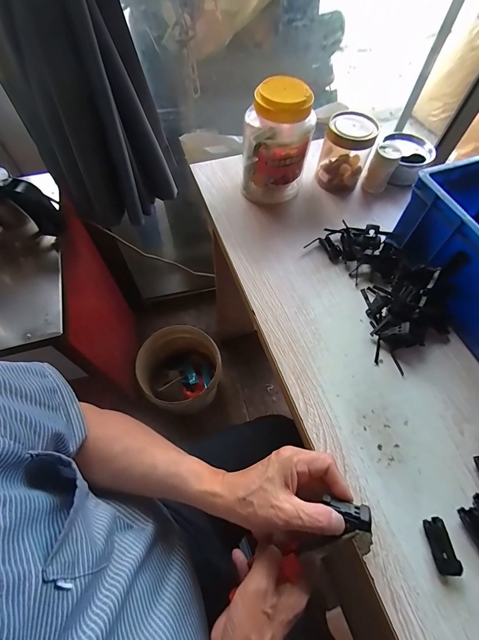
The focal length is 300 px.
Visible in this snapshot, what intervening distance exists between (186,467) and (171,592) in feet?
0.375

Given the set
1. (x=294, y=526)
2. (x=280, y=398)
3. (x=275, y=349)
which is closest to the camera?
(x=294, y=526)

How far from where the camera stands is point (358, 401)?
393mm

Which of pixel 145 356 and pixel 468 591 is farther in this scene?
pixel 145 356

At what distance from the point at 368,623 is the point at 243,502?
59.0 centimetres

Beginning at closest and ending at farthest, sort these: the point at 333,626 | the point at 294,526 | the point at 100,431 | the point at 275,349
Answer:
the point at 294,526 → the point at 100,431 → the point at 275,349 → the point at 333,626

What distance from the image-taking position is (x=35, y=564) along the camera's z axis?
206 millimetres

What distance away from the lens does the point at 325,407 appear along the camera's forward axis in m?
0.388

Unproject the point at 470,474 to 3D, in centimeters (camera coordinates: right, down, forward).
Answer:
(26.9, 17.9, 35.3)

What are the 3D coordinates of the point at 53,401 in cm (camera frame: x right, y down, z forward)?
(-20.8, 9.2, 33.9)

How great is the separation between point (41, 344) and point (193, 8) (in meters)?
0.840

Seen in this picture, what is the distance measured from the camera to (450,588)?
301mm

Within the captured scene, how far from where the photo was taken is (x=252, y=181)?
0.546 meters

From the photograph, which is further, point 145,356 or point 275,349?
point 145,356

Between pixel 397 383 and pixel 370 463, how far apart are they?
11.1 centimetres

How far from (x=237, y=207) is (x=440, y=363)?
0.413 meters

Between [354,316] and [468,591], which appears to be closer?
[468,591]

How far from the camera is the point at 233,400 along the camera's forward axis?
1144 millimetres

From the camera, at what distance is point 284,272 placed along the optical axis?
50.2 centimetres

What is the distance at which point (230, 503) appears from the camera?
0.304m

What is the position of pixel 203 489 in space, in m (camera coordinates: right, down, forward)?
(-0.037, 0.177, 0.316)

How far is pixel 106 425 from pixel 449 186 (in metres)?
0.594

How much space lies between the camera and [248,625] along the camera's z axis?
0.268 meters
